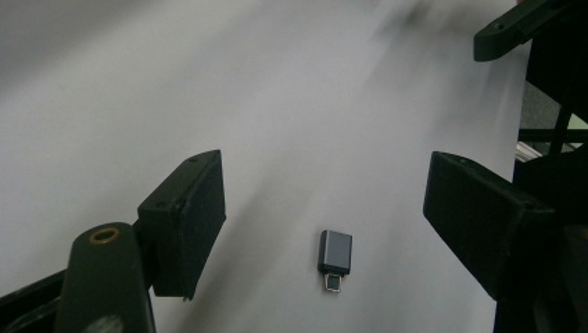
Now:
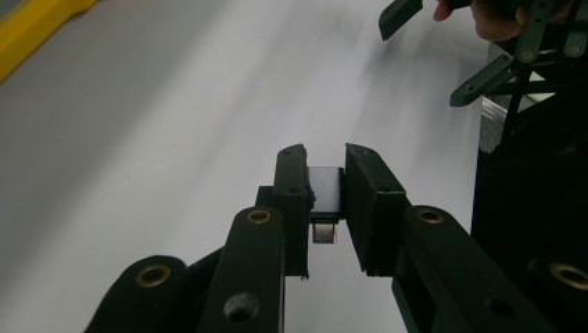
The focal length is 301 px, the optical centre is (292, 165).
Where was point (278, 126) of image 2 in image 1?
[265, 71]
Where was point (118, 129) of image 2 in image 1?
[72, 43]
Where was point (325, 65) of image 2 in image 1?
[333, 22]
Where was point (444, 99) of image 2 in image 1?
[477, 76]
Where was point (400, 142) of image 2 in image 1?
[418, 111]
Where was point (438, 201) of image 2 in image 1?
hidden
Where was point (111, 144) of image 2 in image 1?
[58, 56]
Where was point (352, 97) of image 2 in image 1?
[362, 57]
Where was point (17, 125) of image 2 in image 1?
out of view
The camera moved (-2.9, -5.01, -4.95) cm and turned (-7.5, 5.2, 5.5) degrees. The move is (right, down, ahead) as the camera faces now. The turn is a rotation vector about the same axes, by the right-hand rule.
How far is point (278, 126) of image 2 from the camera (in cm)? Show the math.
In image 1: (265, 71)
Lens distortion: small
With the camera's turn undone = (265, 71) rotated by (7.5, -5.2, -5.5) degrees = (224, 29)
Disparity in y = 29 − 126 = -97 px
Pixels from centre = 29 − 165 = -136 px
Depth = (focal length × move down − pixels from centre × move ahead) / disparity = (301 × (-5.01) − (-136) × (-4.95)) / (-97) = (-1508.01 − 673.2) / (-97) = -2181.21 / (-97) = 22.5 cm
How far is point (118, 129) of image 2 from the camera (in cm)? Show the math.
In image 1: (72, 43)
Lens distortion: small
With the camera's turn undone = (72, 43) rotated by (7.5, -5.2, -5.5) degrees = (-4, 9)
Disparity in x = -4 − 118 = -122 px
Pixels from centre = -4 − 292 = -296 px
Depth = (focal length × move right − pixels from centre × move ahead) / disparity = (301 × (-2.9) − (-296) × (-4.95)) / (-122) = (-872.9 − 1465.2) / (-122) = -2338.1 / (-122) = 19.2 cm
